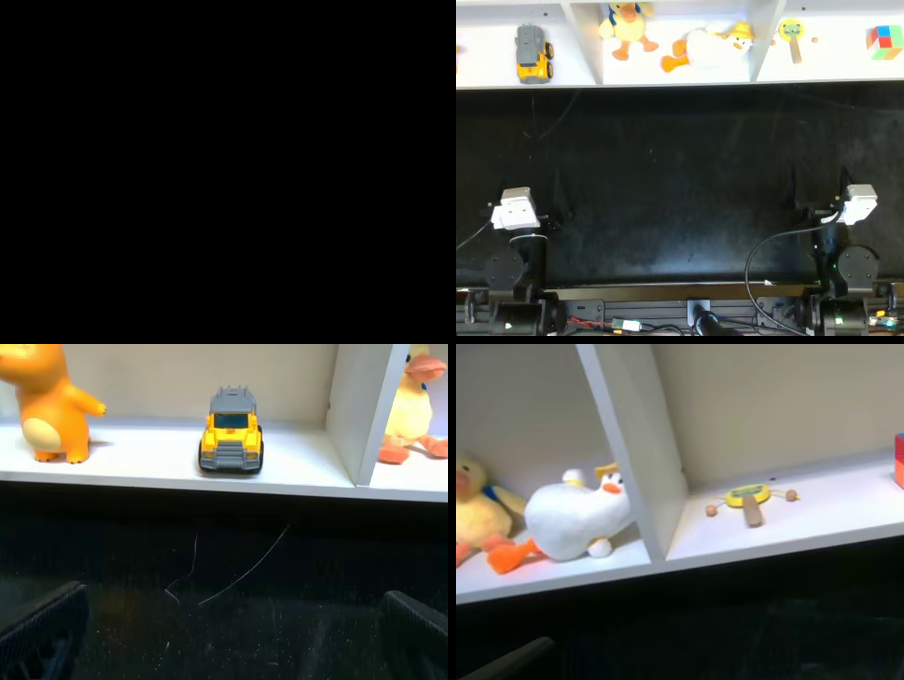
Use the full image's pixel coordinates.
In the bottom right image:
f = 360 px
(1) How far must the arm move sideways so the gripper is aligned with the white plush duck near [575, 517]? Roughly is fine.
Solution: Close to 15 cm left.
(2) The white plush duck near [575, 517]: how far in front of the fingers, along the direction the hand points? Roughly is fine.
Solution: Approx. 22 cm.
(3) Where is the yellow plush duck near [464, 512] left-right relative to the gripper fingers, and how far? Roughly is fine.
Solution: 32 cm left.
(4) how far till the fingertips are even with the small rattle near [749, 503]
Roughly is fine.
Solution: Roughly 27 cm.
(5) find the forward offset of the yellow plush duck near [464, 512] from the fingertips along the approach axis
Roughly is fine.
Solution: The yellow plush duck near [464, 512]: 30 cm.
